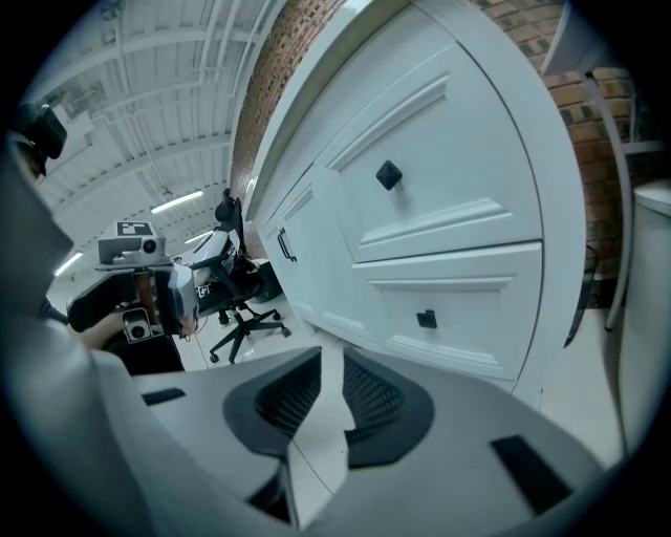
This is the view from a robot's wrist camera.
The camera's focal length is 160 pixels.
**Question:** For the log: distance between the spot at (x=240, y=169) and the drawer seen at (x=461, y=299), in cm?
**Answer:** The direct distance between the spot at (x=240, y=169) and the drawer seen at (x=461, y=299) works out to 272.2 centimetres.

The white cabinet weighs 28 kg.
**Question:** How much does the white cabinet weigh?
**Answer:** The white cabinet weighs 28 kg.

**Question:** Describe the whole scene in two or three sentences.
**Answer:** A wide fisheye view shows a white cabinet with dark knobs and a dark handle, standing near brick walls in a room with a white ceiling and strip lights. Grey and black gripper jaws fill the bottom of the view. On the left are a wheeled office chair and some equipment with camera-like lenses.

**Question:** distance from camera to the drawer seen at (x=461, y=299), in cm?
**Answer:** The distance between the lens and the drawer seen at (x=461, y=299) is 18.0 centimetres.

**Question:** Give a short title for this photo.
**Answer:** Gripper facing a white cabinet

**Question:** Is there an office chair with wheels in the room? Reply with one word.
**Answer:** Yes

